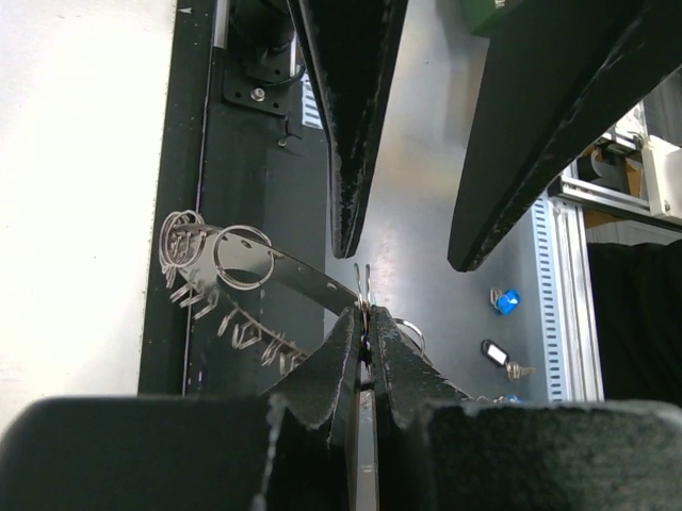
**Question:** Which of the point at (339, 104) and the point at (454, 225) is at the greater distance from the camera?
**Answer:** point at (454, 225)

**Question:** Give an estimate of the distance between the point at (147, 130) and the point at (432, 287). I need it in centimetres. No need to be exact. Number only.
**Answer:** 34

**Question:** If you measured straight from the point at (454, 225) to the point at (429, 280) with a ruler, what would you get? I need it in centimetres. No need to be exact. Number only.
**Answer:** 42

